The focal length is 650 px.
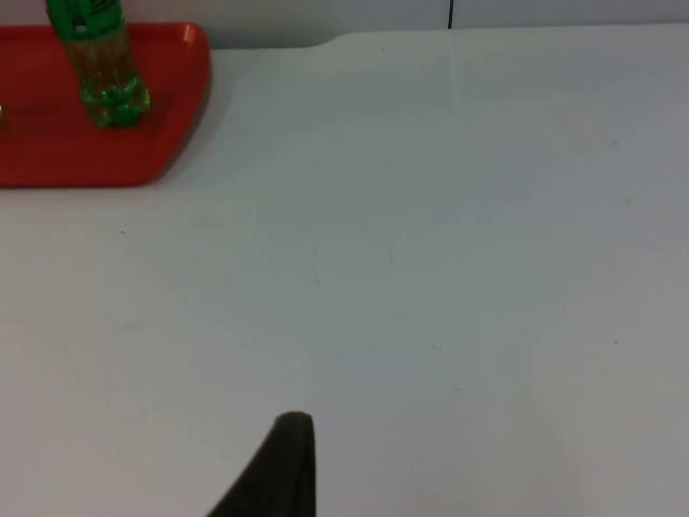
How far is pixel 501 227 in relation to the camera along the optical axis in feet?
1.74

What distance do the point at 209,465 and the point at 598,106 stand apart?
0.48 m

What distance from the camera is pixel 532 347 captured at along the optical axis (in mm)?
456

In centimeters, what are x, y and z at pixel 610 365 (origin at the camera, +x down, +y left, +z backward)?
(5.9, -18.0, -44.5)

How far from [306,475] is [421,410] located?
348mm

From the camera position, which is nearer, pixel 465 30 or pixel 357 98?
pixel 357 98

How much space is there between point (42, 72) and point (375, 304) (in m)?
0.46

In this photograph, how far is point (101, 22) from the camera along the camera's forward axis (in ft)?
1.82

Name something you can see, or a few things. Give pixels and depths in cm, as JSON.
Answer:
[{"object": "tray", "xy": [65, 151], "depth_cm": 61.1}]

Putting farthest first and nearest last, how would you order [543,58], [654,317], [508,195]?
[543,58], [508,195], [654,317]

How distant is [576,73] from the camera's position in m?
0.66

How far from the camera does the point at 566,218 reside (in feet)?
1.75

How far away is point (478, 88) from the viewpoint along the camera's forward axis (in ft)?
2.13

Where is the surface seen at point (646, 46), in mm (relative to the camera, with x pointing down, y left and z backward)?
(-237, -312, -681)

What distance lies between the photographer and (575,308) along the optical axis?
0.48 meters

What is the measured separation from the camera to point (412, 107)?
0.64 meters

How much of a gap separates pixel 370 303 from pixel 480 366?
93 mm

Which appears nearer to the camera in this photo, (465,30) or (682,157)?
(682,157)
